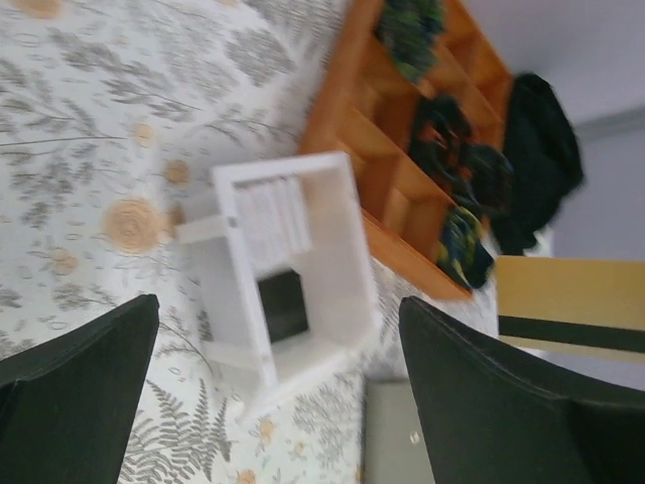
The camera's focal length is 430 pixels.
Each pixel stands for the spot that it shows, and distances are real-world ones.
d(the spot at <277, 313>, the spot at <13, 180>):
21.6 cm.
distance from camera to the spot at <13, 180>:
24.8 cm.
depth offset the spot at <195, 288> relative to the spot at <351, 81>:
-7.5 cm.
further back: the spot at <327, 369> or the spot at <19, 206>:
The spot at <327, 369>.
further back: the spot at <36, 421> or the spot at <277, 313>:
The spot at <277, 313>.
